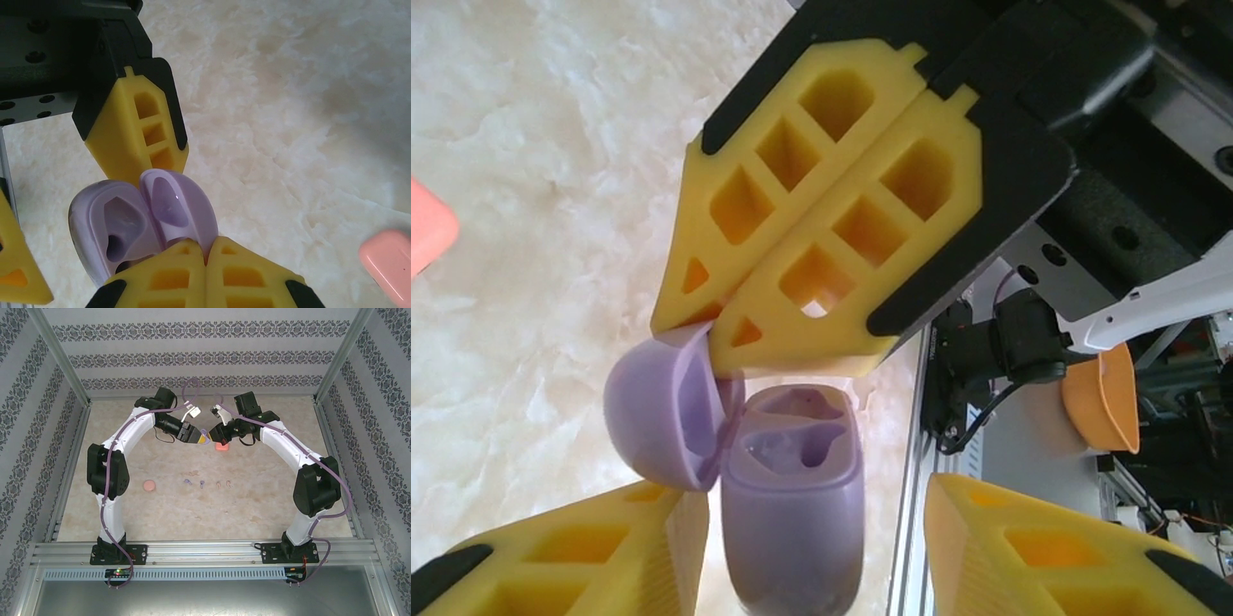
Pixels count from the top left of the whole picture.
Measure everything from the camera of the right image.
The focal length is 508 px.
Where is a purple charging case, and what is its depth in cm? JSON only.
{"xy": [793, 515], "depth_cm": 6.4}
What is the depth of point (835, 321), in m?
0.082
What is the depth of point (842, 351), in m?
0.082
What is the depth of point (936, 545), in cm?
8.5
